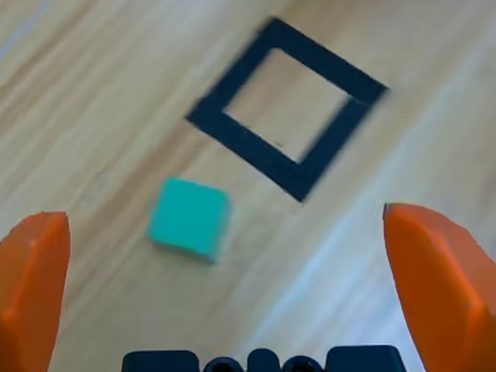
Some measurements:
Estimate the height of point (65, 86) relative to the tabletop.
0 cm.
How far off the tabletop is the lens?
35 cm.
